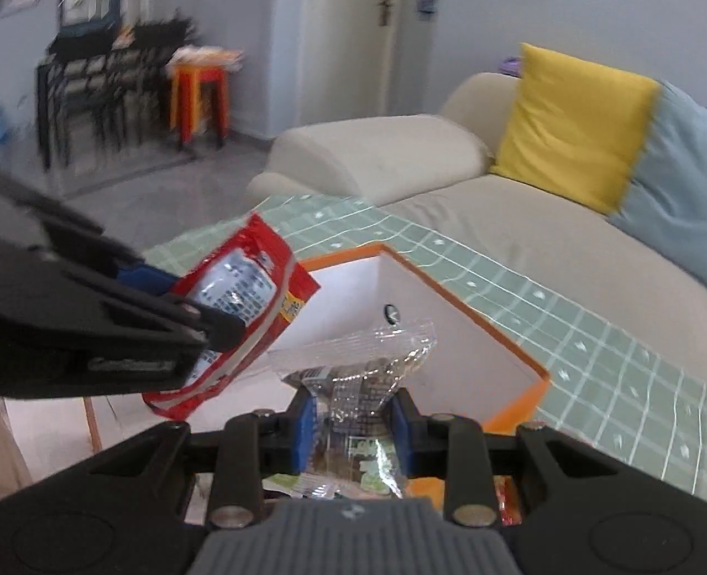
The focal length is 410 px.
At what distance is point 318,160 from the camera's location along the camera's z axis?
33.74 inches

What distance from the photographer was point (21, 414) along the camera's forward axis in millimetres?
307

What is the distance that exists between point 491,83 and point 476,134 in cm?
19.0

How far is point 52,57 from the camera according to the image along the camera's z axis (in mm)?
1878

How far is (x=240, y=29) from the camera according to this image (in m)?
2.107

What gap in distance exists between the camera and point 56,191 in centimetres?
184.2

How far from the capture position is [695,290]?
2.087 ft

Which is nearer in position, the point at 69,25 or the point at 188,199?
the point at 188,199

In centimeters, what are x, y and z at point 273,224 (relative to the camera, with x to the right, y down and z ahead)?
(-13.2, -10.5, 68.0)

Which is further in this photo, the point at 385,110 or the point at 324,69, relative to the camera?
the point at 385,110

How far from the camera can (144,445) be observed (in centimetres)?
7.6

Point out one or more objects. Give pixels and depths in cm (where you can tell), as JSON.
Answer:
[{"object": "box", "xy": [518, 403], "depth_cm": 25.6}, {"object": "red packet", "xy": [234, 309], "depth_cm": 19.7}, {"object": "clear snack packet", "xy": [355, 369]}]

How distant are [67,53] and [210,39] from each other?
3.271 feet

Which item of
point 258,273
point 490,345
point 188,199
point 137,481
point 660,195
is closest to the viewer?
point 137,481

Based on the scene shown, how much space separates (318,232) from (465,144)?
2.106ft

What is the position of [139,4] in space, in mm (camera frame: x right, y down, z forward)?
(-2114, -2827, 2996)

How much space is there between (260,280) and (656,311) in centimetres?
66.6

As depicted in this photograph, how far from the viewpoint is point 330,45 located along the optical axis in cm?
228.4
